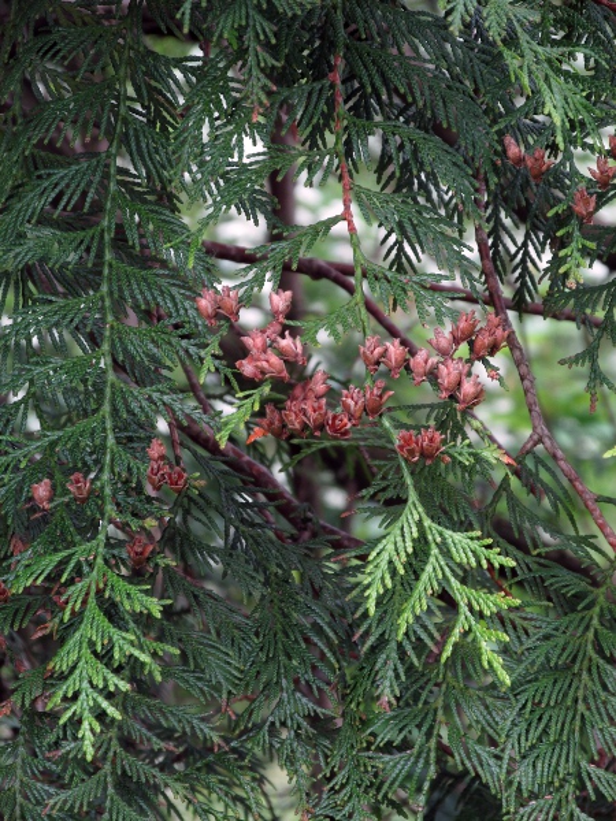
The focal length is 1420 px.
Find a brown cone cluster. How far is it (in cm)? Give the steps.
Position in the image: (318, 412)
Edges: (252, 431), (392, 394)
Size in the image = √((392 − 252)² + (431 − 394)²) = 145 px
Real size ≈ 4.3 cm
Depth = focal length × real size / size in the image = 1420 × 4.3 / 145 = 42.1 cm
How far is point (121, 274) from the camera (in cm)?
46.0
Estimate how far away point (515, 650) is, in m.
0.450
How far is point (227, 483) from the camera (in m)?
0.526
